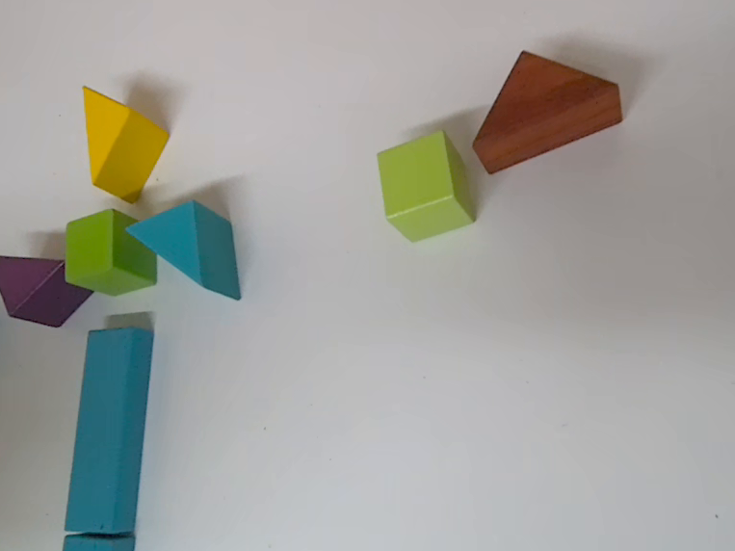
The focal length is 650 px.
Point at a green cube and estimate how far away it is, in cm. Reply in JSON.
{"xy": [422, 169], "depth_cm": 26.6}
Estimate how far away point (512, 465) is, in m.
0.255
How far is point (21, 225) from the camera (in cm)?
38.0
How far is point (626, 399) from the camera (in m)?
0.246
